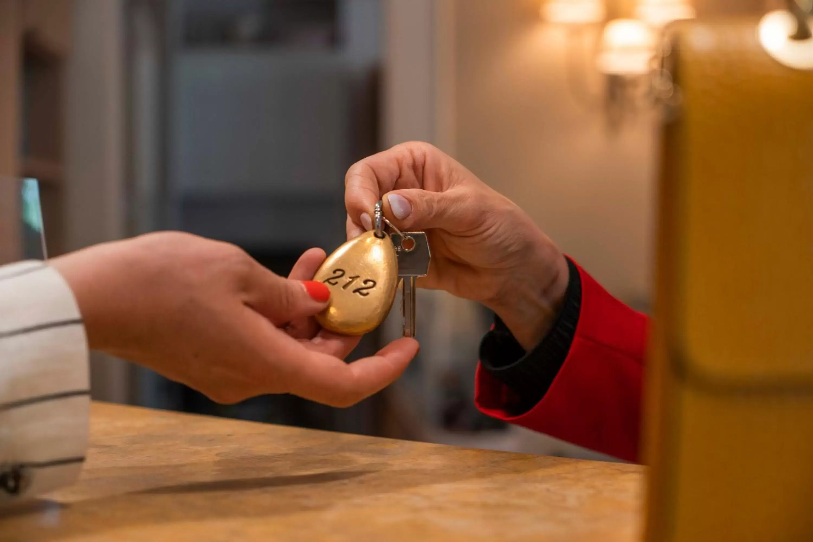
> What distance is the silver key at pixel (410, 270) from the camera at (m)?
approx. 0.643 metres
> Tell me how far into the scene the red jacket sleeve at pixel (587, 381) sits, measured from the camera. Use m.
approx. 0.685 metres
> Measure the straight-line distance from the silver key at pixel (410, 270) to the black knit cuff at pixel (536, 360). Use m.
approx. 0.103 metres
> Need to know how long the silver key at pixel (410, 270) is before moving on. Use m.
approx. 0.058 metres
